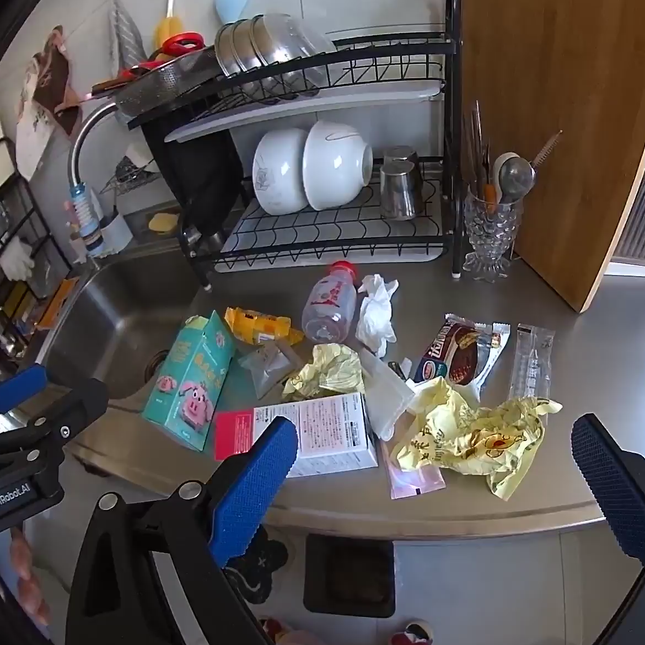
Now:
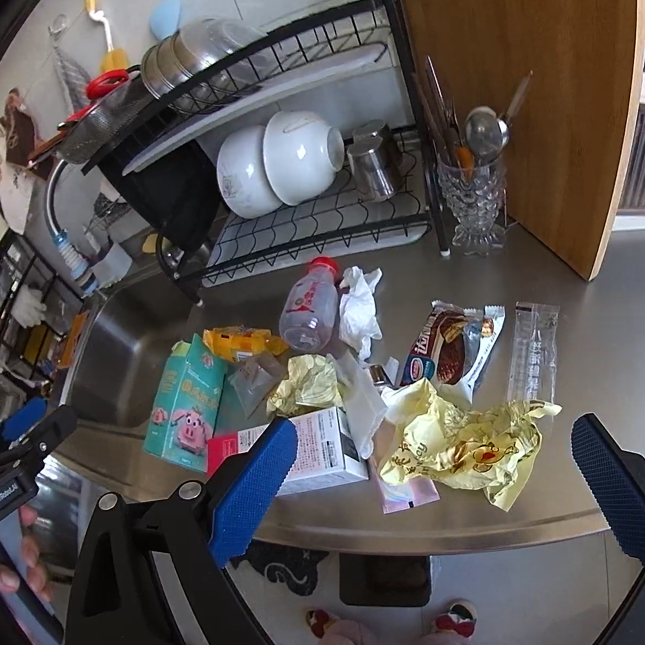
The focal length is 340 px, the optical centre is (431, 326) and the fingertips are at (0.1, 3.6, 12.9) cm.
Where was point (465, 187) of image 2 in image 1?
[487, 218]
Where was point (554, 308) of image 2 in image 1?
[550, 333]
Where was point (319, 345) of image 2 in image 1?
[337, 340]
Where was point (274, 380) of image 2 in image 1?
[291, 366]
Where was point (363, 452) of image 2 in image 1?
[383, 435]
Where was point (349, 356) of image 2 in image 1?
[366, 352]
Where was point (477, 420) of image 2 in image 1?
[487, 415]
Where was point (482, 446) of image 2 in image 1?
[495, 434]
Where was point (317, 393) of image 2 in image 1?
[341, 379]
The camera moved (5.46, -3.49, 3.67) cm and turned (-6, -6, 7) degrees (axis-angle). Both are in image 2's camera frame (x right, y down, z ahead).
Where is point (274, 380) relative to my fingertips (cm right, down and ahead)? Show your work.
In image 1: (291, 366)
Lens distortion: too large to triangulate
Estimated depth ≈ 33.1 cm
Right of the camera ≈ -16.7 cm
Down from the camera ≈ 5.8 cm
Offset = (right, down, depth) - fingertips = (-16.7, 5.8, 33.1) - (0.1, 3.6, 12.9) = (-16.8, 2.2, 20.2) cm
If I closed now, would that point be between the fingertips? no
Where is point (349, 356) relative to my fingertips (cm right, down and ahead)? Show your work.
In image 1: (366, 352)
Lens distortion: small
Corrected for the turn = (366, 352) rotated by (6, 6, -7) degrees = (404, 322)
Disparity in x = 404 - 349 = 55 px
Pixels from centre = 404 - 431 = -27 px
Depth = (focal length * move right - pixels from centre * move ahead) / disparity = (340 * 5.46 - (-27) * 3.67) / 55 = (1856.4 - (-99.09)) / 55 = 1955.49 / 55 = 35.6 cm
Right of the camera ≈ -8.8 cm
Down from the camera ≈ 3.2 cm
Offset = (right, down, depth) - fingertips = (-8.8, 3.2, 35.6) - (0.1, 3.6, 12.9) = (-8.9, -0.4, 22.7) cm
If I closed now, would that point be between the fingertips? no
